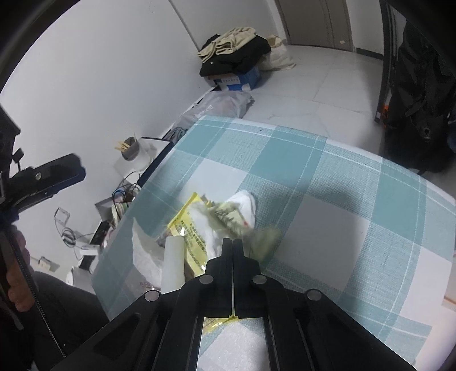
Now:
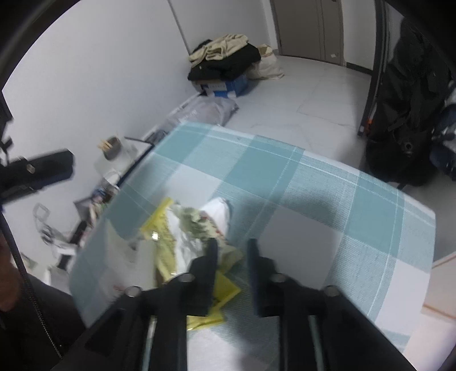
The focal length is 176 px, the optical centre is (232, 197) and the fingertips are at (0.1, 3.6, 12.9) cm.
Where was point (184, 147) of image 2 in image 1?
[206, 142]
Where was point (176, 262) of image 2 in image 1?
[207, 256]
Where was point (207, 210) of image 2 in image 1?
[232, 203]
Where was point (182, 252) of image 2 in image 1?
[212, 245]
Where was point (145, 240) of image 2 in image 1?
[173, 236]
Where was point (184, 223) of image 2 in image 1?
[212, 217]
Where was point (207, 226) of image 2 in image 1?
[234, 218]
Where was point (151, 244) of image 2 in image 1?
[179, 239]
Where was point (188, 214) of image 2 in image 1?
[214, 208]
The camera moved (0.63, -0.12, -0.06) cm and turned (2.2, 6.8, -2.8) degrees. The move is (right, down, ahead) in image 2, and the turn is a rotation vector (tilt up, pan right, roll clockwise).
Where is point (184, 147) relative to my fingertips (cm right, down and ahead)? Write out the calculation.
In image 1: (206, 142)
Lens distortion: small
With the camera's turn undone = (206, 142) rotated by (-2.2, -6.8, 2.8) degrees = (187, 146)
Parallax in x = 187 − 184 = 3 px, too small to triangulate
Depth by eye ≈ 25.0 cm
Right of the camera ≈ -7.1 cm
Down from the camera ≈ -7.5 cm
From the fingertips = (right, down, depth) − fingertips = (-7.1, -7.5, 25.0) − (0.1, 3.6, 12.9) = (-7.2, -11.1, 12.1) cm
Between the fingers? no
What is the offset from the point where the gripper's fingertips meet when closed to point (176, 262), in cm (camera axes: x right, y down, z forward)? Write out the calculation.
In image 1: (207, 256)
Lens distortion: small
With the camera's turn undone = (207, 256) rotated by (-2.2, -6.8, 2.8) degrees = (182, 263)
Parallax in x = 182 − 176 = 6 px, too small to triangulate
Depth by eye ≈ 14.4 cm
Right of the camera ≈ -5.0 cm
Down from the camera ≈ 5.8 cm
From the fingertips = (right, down, depth) − fingertips = (-5.0, 5.8, 14.4) − (0.1, 3.6, 12.9) = (-5.1, 2.2, 1.5) cm
Between the fingers? no
